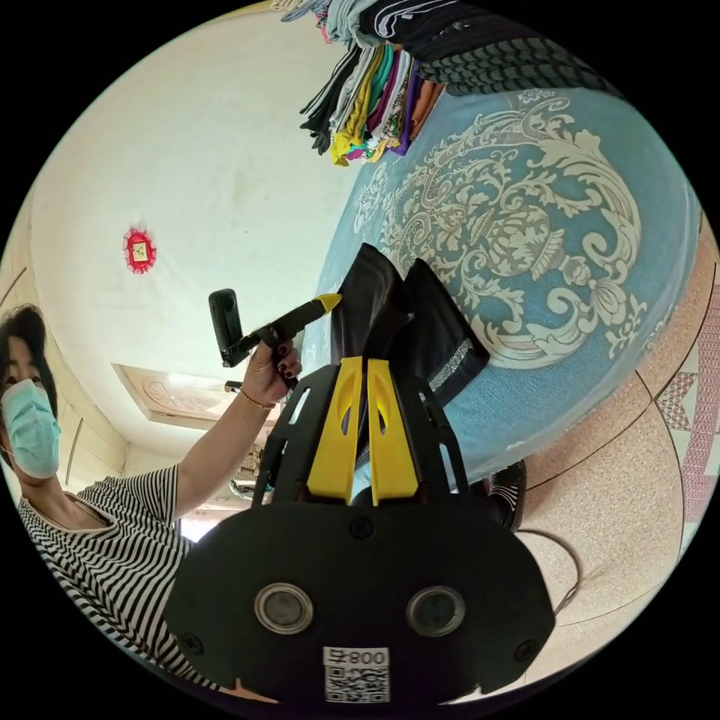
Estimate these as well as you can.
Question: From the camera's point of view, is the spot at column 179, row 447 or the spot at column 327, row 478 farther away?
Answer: The spot at column 179, row 447.

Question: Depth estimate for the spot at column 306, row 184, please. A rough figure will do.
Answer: 61 cm.

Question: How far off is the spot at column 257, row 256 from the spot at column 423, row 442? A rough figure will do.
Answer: 99 cm.

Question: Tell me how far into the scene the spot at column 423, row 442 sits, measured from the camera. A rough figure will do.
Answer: 7 cm.

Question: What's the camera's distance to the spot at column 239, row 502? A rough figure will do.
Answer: 206 cm.

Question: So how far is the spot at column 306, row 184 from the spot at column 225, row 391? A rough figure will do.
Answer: 144 cm.

